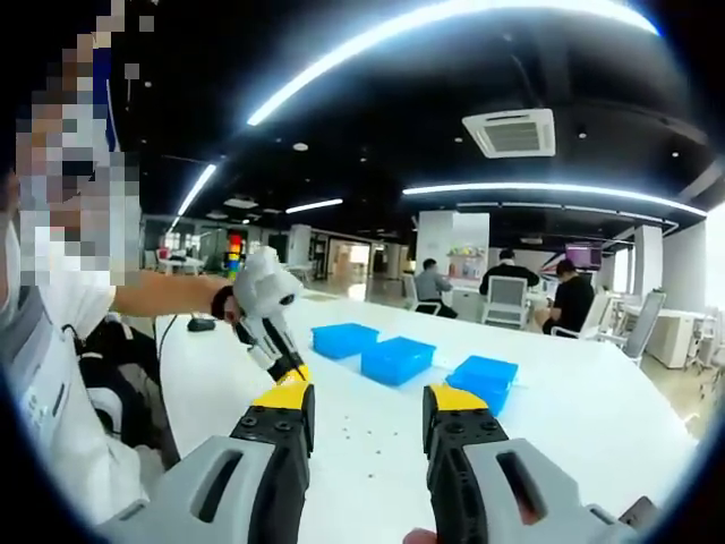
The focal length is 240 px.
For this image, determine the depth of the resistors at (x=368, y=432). About 1ft.
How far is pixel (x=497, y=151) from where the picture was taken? About 7ft.
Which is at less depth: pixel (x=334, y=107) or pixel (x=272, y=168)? Pixel (x=334, y=107).
